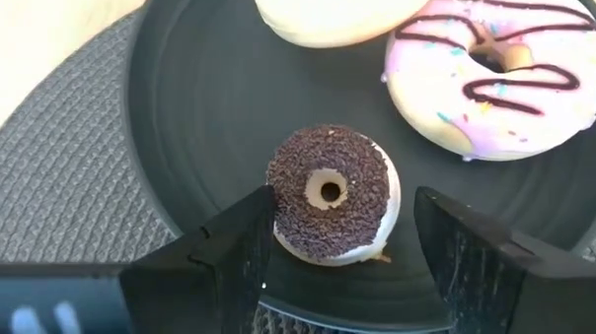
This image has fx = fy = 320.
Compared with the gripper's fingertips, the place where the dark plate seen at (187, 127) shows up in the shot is higher.
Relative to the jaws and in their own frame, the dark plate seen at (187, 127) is 6.5 cm to the left, 1.9 cm up and 3.7 cm forward.
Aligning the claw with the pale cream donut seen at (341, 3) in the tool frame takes 0.1 cm to the left and 6.7 cm up.
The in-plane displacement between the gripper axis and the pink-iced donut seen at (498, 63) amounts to 6.9 cm to the right and 4.5 cm up.
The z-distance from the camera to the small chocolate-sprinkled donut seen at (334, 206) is 10.4 cm.
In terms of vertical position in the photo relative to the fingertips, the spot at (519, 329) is further down.
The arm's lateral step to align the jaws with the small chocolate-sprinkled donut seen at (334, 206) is 0.5 cm to the left.
